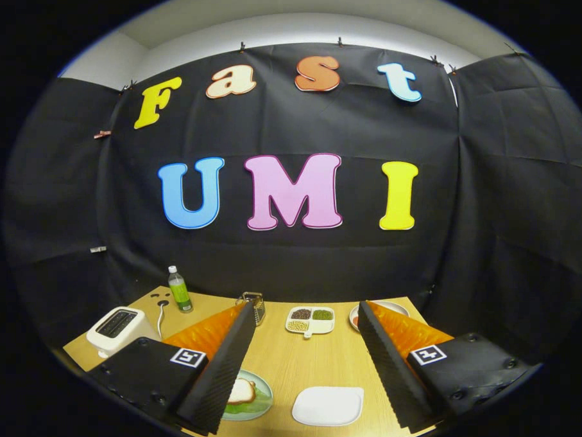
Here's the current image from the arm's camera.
**Question:** Depth reading at the spot at pixel [183, 119] (millimeters)?
**Answer:** roughly 767 millimetres

**Question:** If I drew a straight line from the spot at pixel [413, 127] to the spot at pixel [183, 119], how long would it be (millimeters)?
**Answer:** roughly 1013 millimetres

**Question:** What distance separates the spot at pixel [304, 143] from the camera (millimeters)?
**Answer:** roughly 739 millimetres

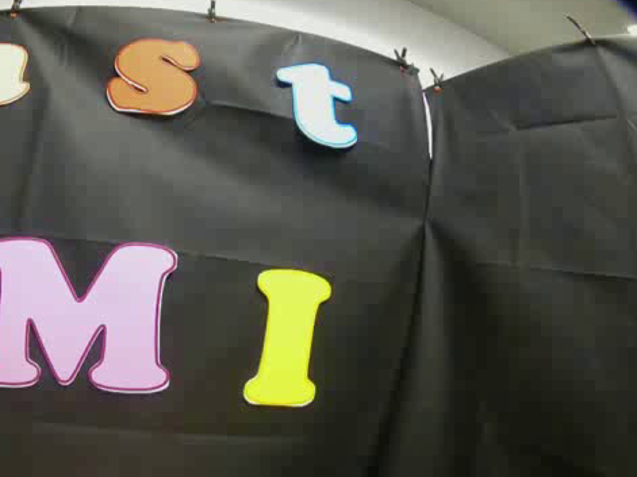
**Question:** Depth reading at the spot at pixel [304, 464] (millimeters)?
**Answer:** roughly 812 millimetres

**Question:** If I drew a straight line from the spot at pixel [38, 64] to the spot at pixel [490, 312], how long would it be (millimeters)?
**Answer:** roughly 1143 millimetres

**Question:** What distance separates the spot at pixel [89, 68] from the camera (millimeters)?
**Answer:** roughly 840 millimetres

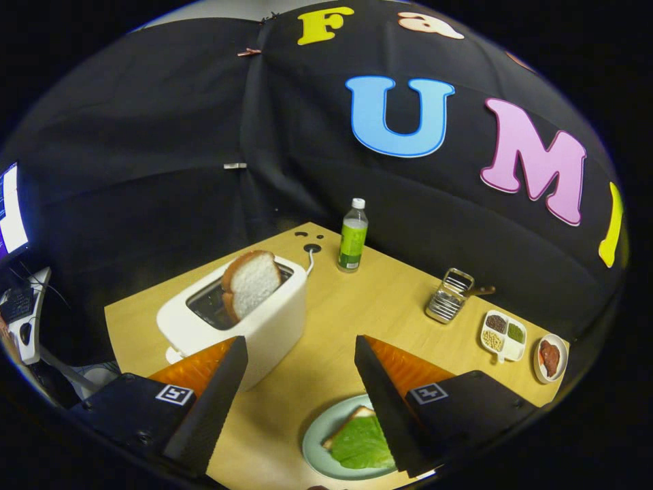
**Question:** Depth reading at the spot at pixel [337, 236] (millimeters)?
**Answer:** roughly 792 millimetres

**Question:** If I drew a straight line from the toaster at [245, 320] to the spot at pixel [188, 307], how long would it be (millimeters)?
**Answer:** roughly 75 millimetres

**Question:** What distance separates the spot at pixel [194, 337] from the camera (millimeters)?
**Answer:** roughly 181 millimetres

